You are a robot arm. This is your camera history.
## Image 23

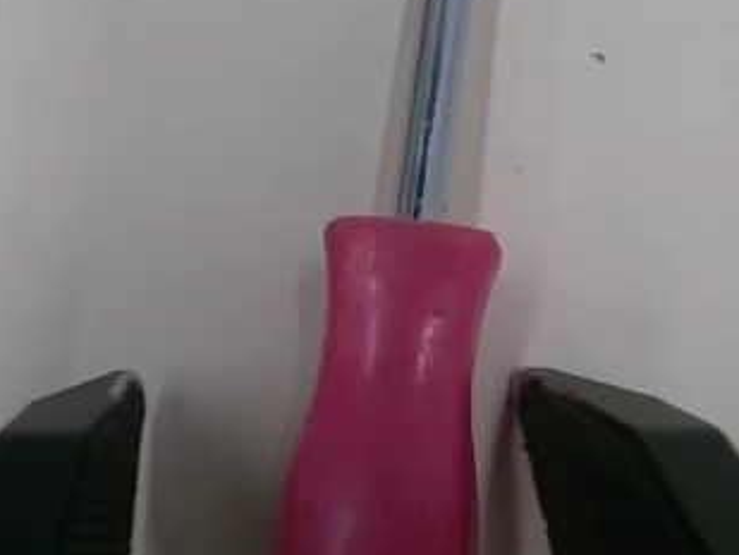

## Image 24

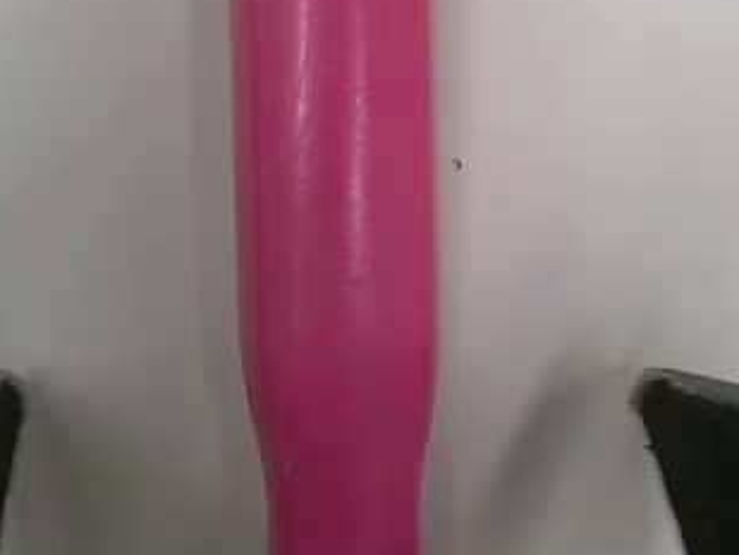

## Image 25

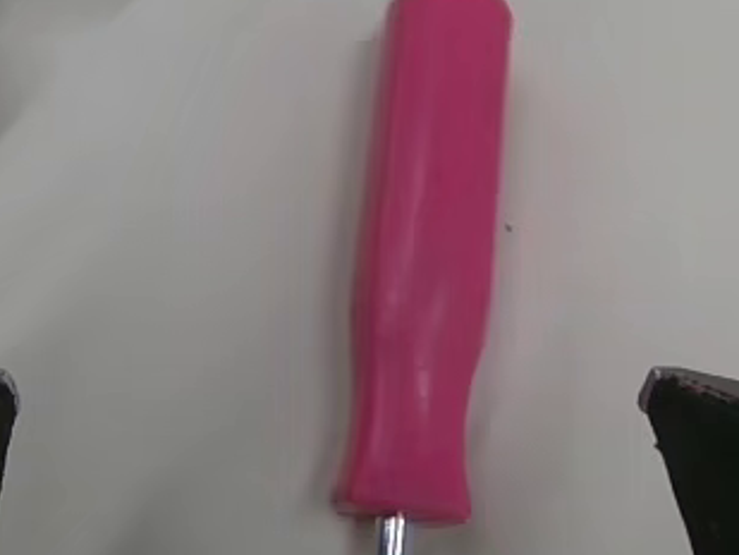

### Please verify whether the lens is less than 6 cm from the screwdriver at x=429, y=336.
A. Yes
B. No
B

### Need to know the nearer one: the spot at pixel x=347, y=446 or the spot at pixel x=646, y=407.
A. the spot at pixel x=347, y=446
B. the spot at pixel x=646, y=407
B

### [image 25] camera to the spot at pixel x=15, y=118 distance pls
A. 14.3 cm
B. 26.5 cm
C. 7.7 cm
A

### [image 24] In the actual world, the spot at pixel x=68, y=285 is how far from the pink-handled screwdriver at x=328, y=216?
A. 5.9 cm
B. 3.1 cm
B

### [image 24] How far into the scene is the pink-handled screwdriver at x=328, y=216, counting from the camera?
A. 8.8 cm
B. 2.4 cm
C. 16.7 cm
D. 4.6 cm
A

